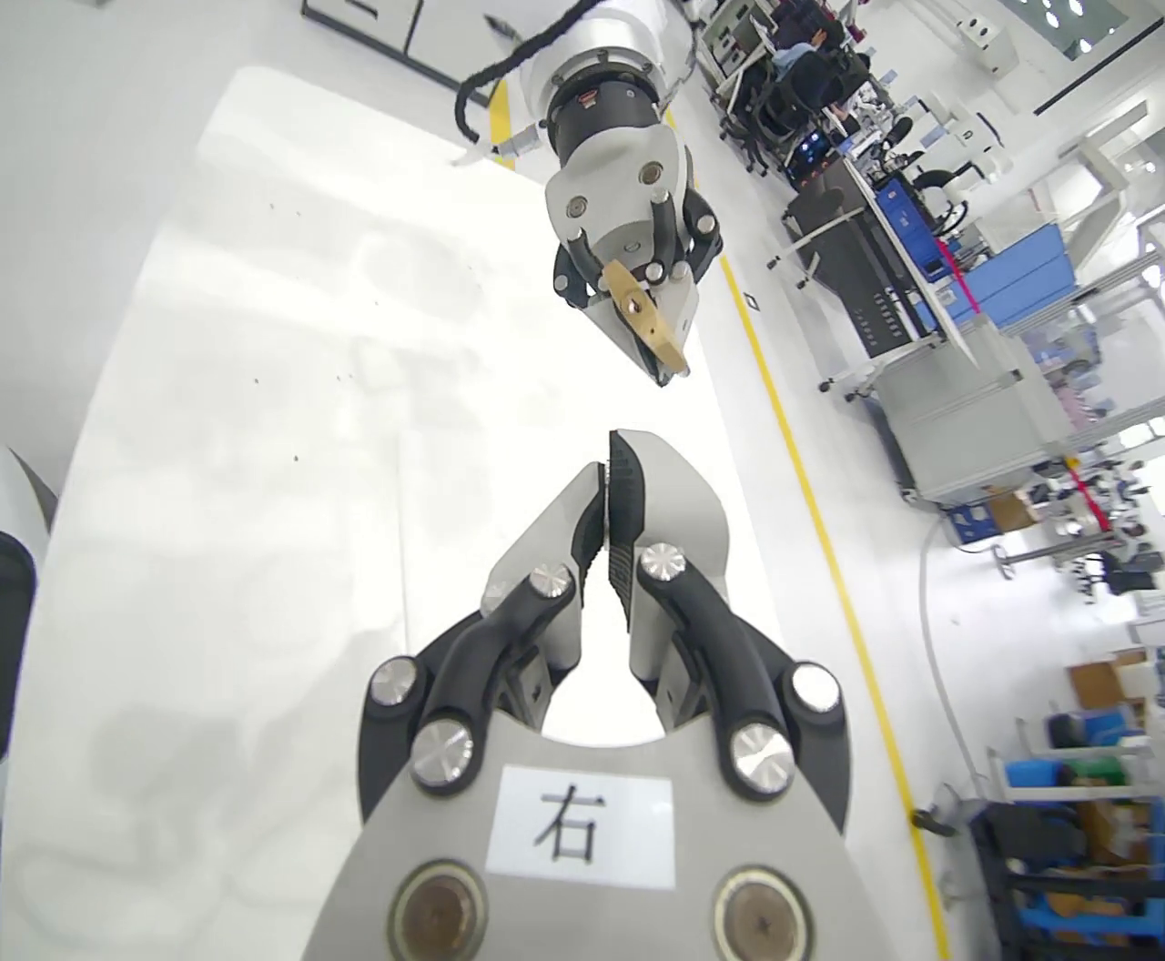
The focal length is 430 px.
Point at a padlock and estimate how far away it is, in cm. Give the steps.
Pixel: (649, 321)
Edge pixels: (606, 264), (680, 373)
Span in pixels = √((680 − 606)² + (373 − 264)²) = 132 px
Physical span ≈ 5.6 cm
Depth = focal length × physical span ÷ span in pixels = 430 × 5.6 ÷ 132 = 18.2 cm
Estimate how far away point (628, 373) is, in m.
0.520
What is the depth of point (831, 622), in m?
1.766
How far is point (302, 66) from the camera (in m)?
1.456
